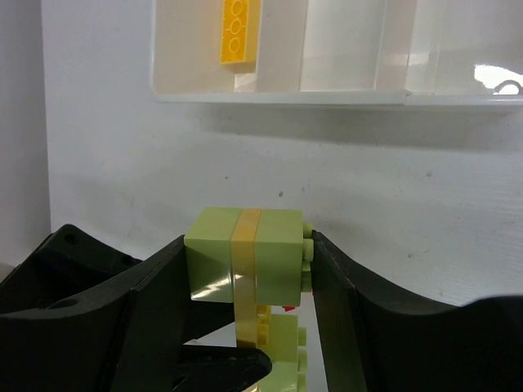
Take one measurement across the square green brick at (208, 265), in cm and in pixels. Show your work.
True size ≈ 4.3 cm
Edges: (205, 301), (214, 207)
Apparent size = √((214 − 205)² + (301 − 207)²) = 94 px
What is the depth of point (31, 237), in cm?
68.0
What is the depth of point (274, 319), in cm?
16.7
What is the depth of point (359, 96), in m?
0.164
